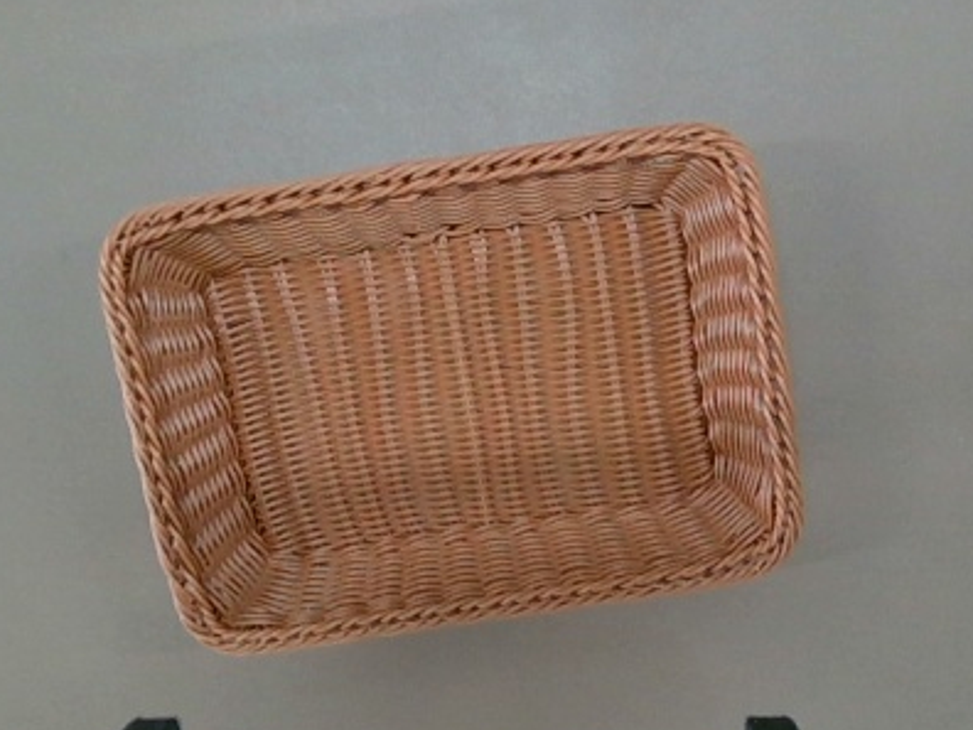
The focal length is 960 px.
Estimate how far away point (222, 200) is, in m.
0.477
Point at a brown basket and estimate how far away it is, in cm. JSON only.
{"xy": [472, 387], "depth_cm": 54.9}
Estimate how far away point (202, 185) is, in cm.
53.7
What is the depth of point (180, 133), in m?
0.533
